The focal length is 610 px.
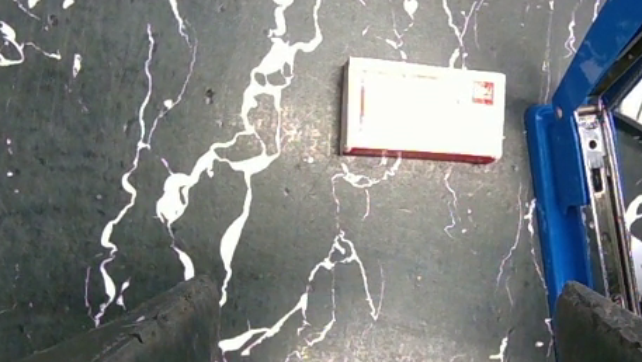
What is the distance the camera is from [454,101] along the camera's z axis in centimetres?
25.4

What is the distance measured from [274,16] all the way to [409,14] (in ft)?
0.193

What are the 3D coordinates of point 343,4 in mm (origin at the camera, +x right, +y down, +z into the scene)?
(11, -75, 267)

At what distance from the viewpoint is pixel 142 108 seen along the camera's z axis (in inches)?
10.04

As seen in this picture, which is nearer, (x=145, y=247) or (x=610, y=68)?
(x=610, y=68)

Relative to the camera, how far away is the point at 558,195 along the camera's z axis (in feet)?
0.870

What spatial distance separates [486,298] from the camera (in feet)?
0.883

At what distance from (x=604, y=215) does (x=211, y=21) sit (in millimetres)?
183

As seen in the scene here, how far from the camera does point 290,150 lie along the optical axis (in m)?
0.262

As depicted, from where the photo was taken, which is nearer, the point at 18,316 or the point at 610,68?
the point at 610,68

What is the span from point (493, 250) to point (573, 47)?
0.104 metres

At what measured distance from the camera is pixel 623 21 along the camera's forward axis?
20.5cm

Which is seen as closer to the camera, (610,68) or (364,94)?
(610,68)

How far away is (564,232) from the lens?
265 millimetres

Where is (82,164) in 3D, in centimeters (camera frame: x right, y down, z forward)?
(-9.3, -0.6, 25.1)

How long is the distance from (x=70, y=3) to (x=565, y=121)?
0.675ft

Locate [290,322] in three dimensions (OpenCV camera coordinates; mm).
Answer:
(-13, 60, 258)

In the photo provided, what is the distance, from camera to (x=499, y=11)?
27.6 centimetres

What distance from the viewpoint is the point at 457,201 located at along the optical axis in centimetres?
27.0

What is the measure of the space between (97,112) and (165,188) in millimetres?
39

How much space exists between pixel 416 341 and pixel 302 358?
51 millimetres
